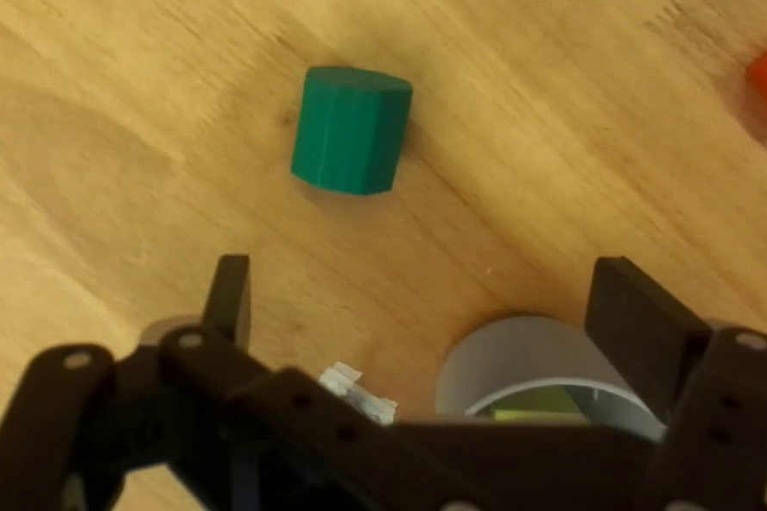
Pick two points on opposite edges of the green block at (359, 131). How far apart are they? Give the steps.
Real span ≈ 3.7 cm
Opposite edges: (299, 122), (403, 139)
Span in pixels = sqrt((403 - 299)^2 + (139 - 122)^2) = 105 px
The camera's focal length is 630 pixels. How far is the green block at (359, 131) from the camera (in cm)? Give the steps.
Depth = focal length * real span / span in pixels = 630 * 3.7 / 105 = 22.2 cm
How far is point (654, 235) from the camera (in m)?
0.252
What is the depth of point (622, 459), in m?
0.088
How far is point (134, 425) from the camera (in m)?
0.112
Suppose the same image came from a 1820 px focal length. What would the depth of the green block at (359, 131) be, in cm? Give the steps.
Depth = focal length * real span / span in pixels = 1820 * 3.7 / 105 = 64.1 cm
